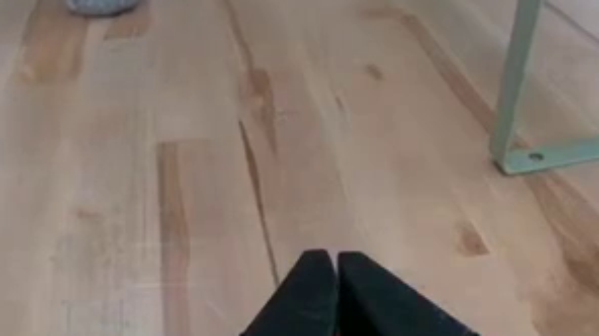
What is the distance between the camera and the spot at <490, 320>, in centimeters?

24.2 centimeters

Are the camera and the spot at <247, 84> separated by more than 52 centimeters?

no

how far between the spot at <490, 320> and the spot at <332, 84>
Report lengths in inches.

7.1 inches

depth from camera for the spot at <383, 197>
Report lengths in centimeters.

29.9 centimeters

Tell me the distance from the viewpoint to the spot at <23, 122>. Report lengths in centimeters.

36.0 centimeters

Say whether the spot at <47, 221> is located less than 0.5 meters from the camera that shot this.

yes

